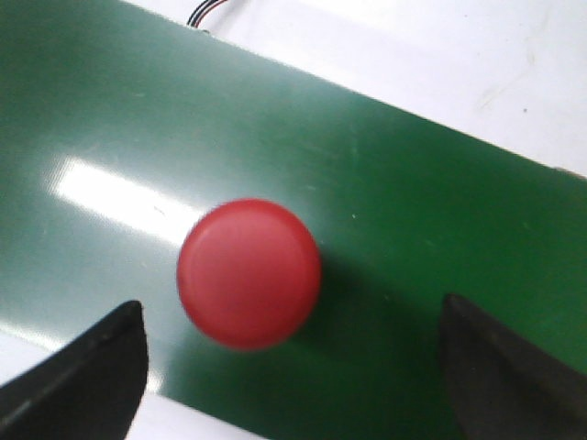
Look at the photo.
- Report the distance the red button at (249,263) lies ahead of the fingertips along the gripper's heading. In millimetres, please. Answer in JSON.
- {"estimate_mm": 11}
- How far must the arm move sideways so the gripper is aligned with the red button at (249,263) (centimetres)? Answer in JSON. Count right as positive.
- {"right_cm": -1.4}
